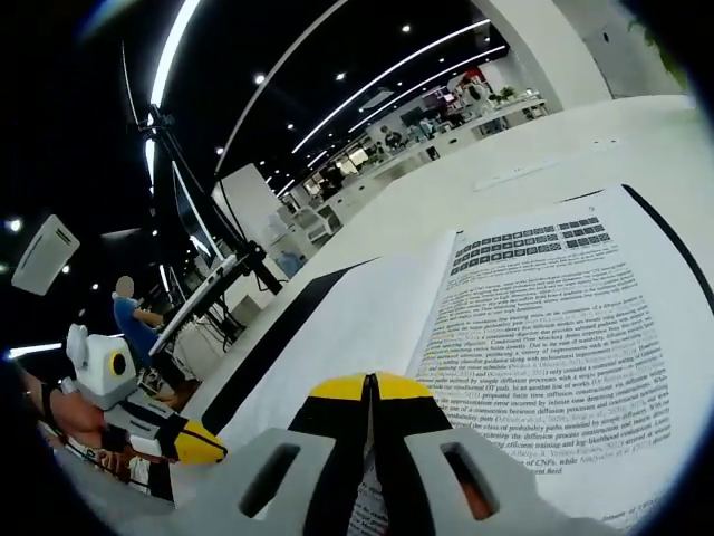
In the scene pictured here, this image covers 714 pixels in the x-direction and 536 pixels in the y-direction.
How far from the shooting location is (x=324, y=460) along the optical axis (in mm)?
47

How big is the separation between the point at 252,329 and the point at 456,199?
0.439 meters

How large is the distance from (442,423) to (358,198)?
2674mm

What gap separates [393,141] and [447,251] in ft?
18.604

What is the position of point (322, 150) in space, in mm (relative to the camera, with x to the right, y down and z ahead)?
(-1074, -3061, 5232)

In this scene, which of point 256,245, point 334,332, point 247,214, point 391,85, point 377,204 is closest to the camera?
point 334,332

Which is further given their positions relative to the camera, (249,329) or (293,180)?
(293,180)

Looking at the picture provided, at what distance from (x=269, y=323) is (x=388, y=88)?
660.2 centimetres

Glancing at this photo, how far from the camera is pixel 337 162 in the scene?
511.3cm

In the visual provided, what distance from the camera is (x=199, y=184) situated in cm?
46.0

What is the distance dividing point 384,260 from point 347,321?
10.2cm

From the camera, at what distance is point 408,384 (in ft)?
0.302

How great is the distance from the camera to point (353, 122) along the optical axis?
5076 mm

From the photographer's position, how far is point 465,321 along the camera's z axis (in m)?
0.132

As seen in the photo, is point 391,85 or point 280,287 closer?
point 280,287

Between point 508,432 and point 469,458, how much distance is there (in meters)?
0.038

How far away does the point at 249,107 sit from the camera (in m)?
2.440

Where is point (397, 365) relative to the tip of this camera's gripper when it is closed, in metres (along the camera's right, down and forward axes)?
(0.016, -0.004, 0.013)

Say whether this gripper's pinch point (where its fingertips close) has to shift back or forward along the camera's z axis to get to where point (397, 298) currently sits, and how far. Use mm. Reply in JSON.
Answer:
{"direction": "forward", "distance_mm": 79}

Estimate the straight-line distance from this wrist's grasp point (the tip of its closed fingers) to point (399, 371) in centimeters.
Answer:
1.8

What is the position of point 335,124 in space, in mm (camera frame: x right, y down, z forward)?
(-769, -3695, 4990)

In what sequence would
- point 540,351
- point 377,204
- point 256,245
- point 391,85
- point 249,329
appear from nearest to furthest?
1. point 540,351
2. point 249,329
3. point 256,245
4. point 377,204
5. point 391,85

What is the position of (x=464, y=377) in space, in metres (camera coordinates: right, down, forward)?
(0.049, 0.052, 0.102)

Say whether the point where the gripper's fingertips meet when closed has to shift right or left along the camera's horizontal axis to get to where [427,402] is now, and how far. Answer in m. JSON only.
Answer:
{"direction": "right", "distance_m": 0.019}

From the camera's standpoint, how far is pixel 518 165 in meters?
0.304

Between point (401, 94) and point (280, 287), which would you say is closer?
point (280, 287)

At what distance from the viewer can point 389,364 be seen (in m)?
0.144
